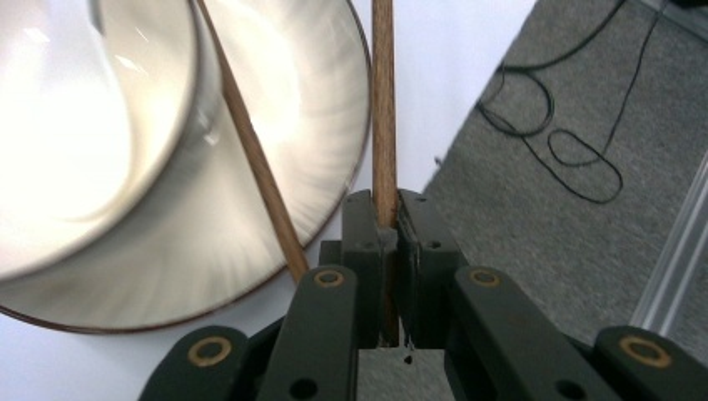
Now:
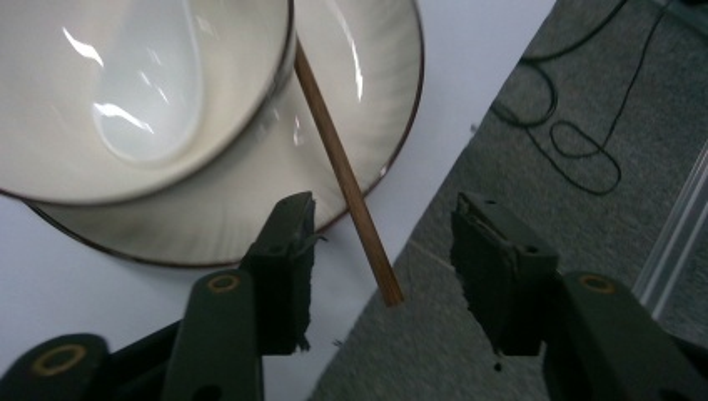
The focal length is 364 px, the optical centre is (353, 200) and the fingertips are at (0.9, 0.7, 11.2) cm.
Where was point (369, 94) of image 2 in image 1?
[315, 133]
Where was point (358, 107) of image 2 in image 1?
[303, 151]
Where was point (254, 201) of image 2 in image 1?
[196, 249]
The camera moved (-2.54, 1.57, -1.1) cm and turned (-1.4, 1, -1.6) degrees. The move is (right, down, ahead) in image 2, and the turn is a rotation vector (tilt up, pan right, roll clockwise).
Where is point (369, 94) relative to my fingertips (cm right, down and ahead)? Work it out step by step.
In image 1: (315, 133)
Lens distortion: small
Corrected for the turn = (315, 133) rotated by (1.4, -1, 1.6) degrees = (310, 122)
Shift in x = 310 - 369 = -59 px
Pixels from centre = 310 - 353 = -43 px
Depth = (focal length * move right - pixels from centre * move ahead) / shift = (364 * (-2.54) - (-43) * (-1.1)) / (-59) = (-924.56 - 47.3) / (-59) = -971.86 / (-59) = 16.5 cm
Right of the camera = (x - centre x) * depth / focal length = (369 - 353) * 16.5 / 364 = 0.7 cm
Down from the camera = (y - centre y) * depth / focal length = (94 - 200) * 16.5 / 364 = -4.8 cm
Offset = (right, down, depth) - fingertips = (0.7, -4.8, 16.5) - (0.9, 0.7, 11.2) = (-0.2, -5.5, 5.3) cm
Between the fingers? no
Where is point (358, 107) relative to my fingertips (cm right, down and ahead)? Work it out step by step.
In image 1: (303, 151)
Lens distortion: small
Corrected for the turn = (303, 151) rotated by (1.4, -1, 1.6) degrees = (298, 140)
Shift in x = 298 - 358 = -60 px
Pixels from centre = 298 - 353 = -55 px
Depth = (focal length * move right - pixels from centre * move ahead) / shift = (364 * (-2.54) - (-55) * (-1.1)) / (-60) = (-924.56 - 60.5) / (-60) = -985.06 / (-60) = 16.4 cm
Right of the camera = (x - centre x) * depth / focal length = (358 - 353) * 16.4 / 364 = 0.2 cm
Down from the camera = (y - centre y) * depth / focal length = (107 - 200) * 16.4 / 364 = -4.2 cm
Offset = (right, down, depth) - fingertips = (0.2, -4.2, 16.4) - (0.9, 0.7, 11.2) = (-0.7, -4.9, 5.2) cm
Between the fingers? no
